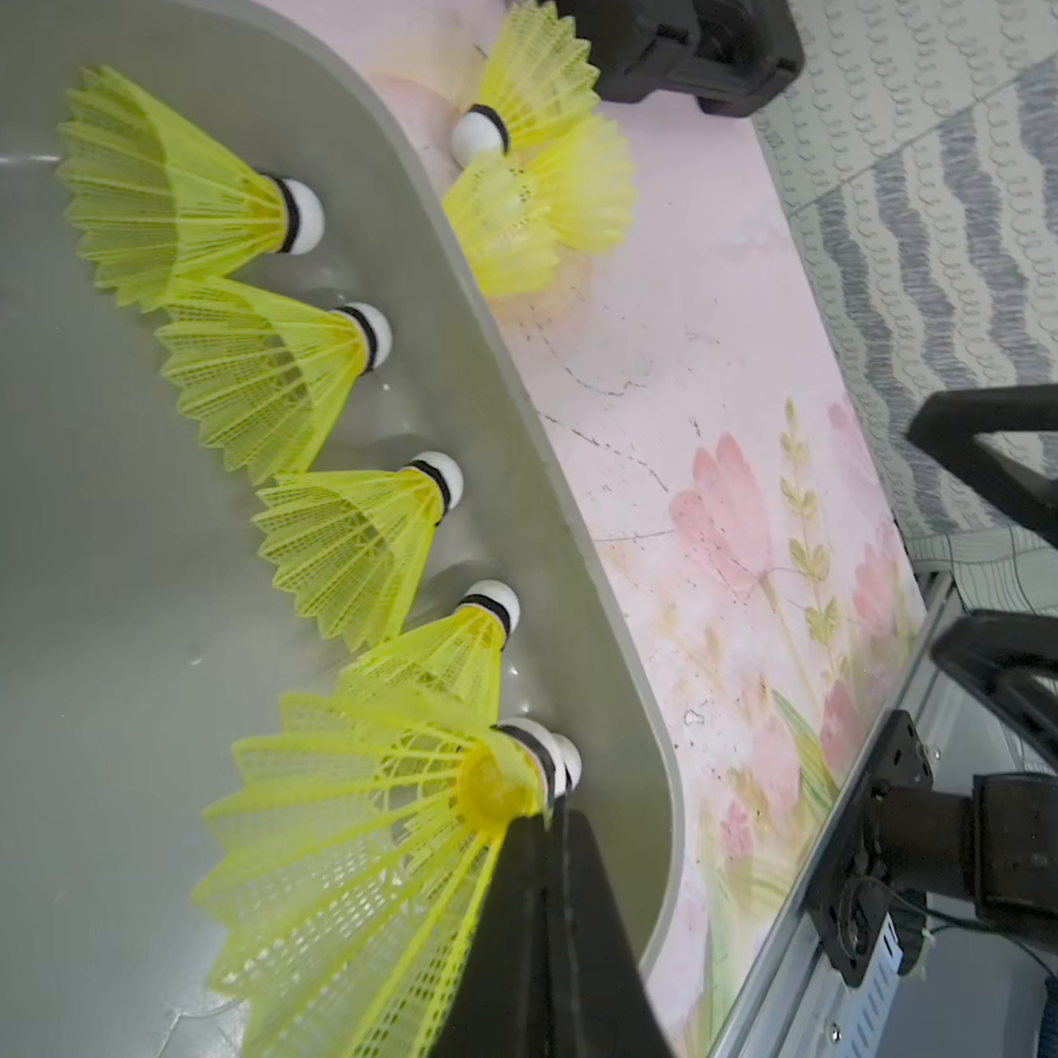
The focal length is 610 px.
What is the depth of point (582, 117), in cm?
32.5
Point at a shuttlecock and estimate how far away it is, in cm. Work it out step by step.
Position in the image: (192, 224)
Opposite edges: (116, 294), (210, 138)
Span in pixels = √((210 - 116)² + (294 - 138)²) = 182 px
Physical span ≈ 5.9 cm
Distance from the camera = focal length · physical span / span in pixels = 610 · 5.9 / 182 = 19.8 cm
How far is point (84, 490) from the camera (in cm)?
19.3
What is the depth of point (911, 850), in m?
0.405
